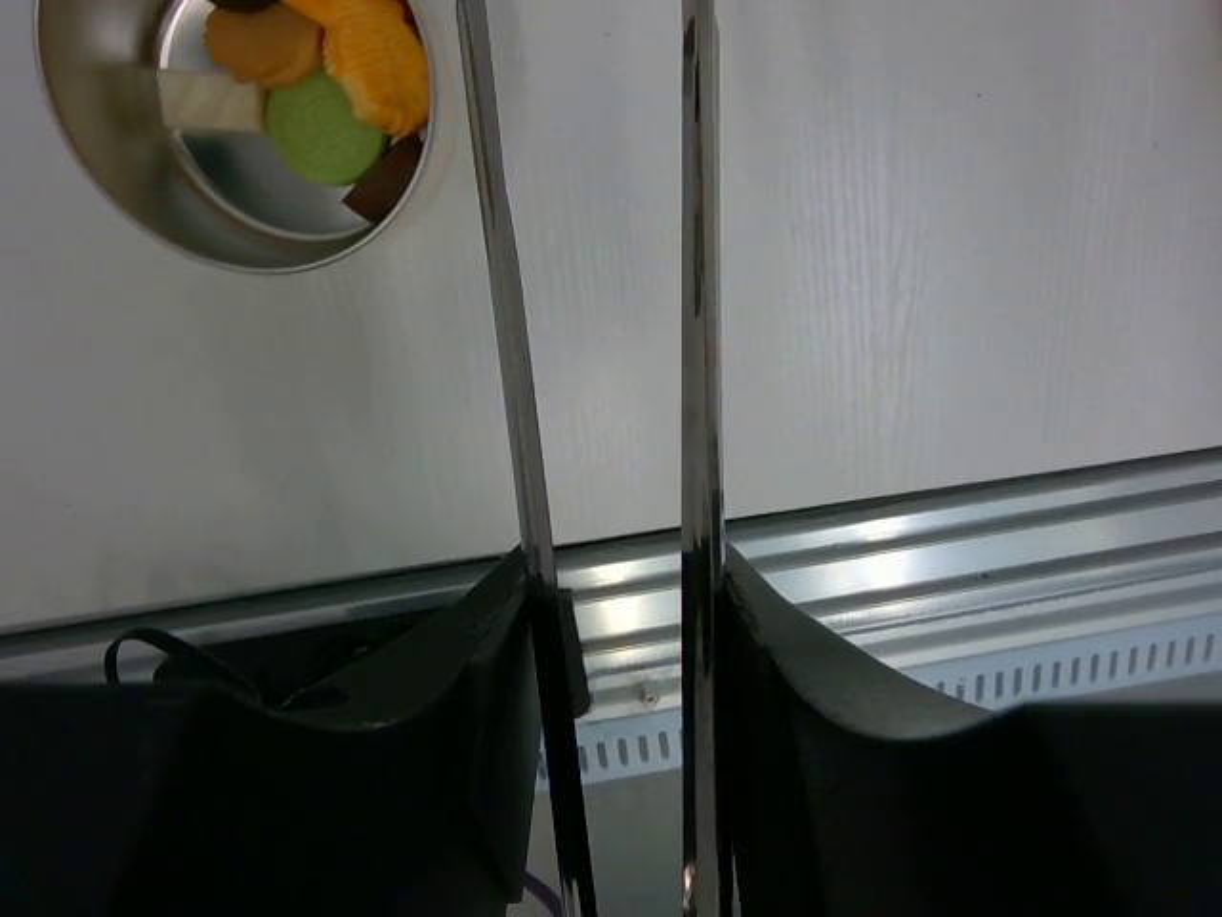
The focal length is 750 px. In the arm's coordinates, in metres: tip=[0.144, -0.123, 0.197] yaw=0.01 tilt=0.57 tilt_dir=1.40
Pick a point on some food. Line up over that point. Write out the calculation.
Food: pixel (316, 132)
Going straight down, the gripper lands at: (580, 373)
Offset right in the image ≈ -0.094 m
Offset up in the image ≈ 0.095 m
Image right, in the arm's axes = (cos(yaw), sin(yaw)) = (cos(0.01), sin(0.01)) = (1.000, 0.010)
Image up, in the arm's axes = (-sin(yaw), cos(yaw)) = (-0.010, 1.000)
Move = offset right × image right + offset up × image up = -0.094 × (1.000, 0.010) + 0.095 × (-0.010, 1.000) = (-0.095, 0.094) m
New position = tip + move = (0.144, -0.123) + (-0.095, 0.094) = (0.049, -0.029) m
Length of the move = √((-0.095)² + 0.094²) = 0.134 m
Lined up to begin with (within 0.02 m)? 0.134 ≥ 0.02, so no
